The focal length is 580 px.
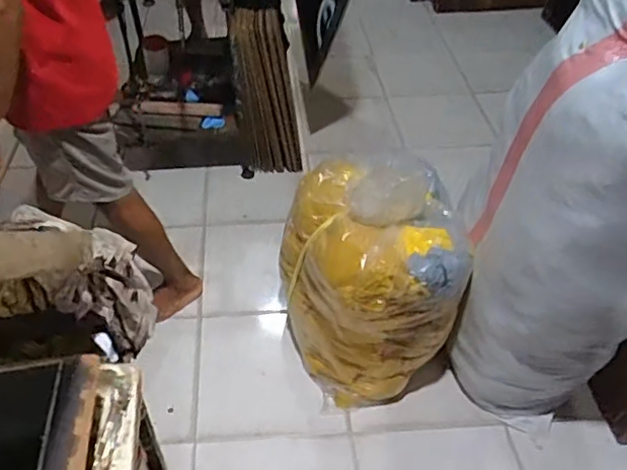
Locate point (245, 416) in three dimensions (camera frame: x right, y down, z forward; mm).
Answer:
(-181, 485, 1529)

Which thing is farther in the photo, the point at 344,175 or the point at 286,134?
the point at 286,134

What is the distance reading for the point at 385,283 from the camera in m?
1.259

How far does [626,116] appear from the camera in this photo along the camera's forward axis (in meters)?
0.997

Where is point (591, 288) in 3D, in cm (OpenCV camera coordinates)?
(54.9, 10.6, 118.1)

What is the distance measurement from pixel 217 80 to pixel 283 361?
4.097 ft

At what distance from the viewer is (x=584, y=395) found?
5.244 feet

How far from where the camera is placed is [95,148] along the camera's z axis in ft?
4.327

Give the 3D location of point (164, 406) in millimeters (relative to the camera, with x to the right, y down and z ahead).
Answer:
(-397, 458, 1516)

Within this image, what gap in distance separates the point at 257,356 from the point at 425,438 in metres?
0.503

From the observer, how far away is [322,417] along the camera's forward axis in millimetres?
1541

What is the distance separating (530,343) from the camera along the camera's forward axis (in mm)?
1313

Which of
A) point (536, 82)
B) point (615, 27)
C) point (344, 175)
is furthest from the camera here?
point (344, 175)

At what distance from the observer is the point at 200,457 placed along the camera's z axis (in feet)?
4.717

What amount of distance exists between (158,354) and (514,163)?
106.1 cm

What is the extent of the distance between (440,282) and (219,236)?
3.028 ft

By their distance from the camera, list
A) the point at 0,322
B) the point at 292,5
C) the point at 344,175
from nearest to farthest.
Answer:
the point at 0,322
the point at 344,175
the point at 292,5

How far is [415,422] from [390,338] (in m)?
0.299

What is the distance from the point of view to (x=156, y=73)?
2535 mm

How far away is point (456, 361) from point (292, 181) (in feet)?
3.241

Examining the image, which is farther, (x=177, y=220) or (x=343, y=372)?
(x=177, y=220)

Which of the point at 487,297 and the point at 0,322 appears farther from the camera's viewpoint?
the point at 487,297

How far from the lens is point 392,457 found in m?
1.491
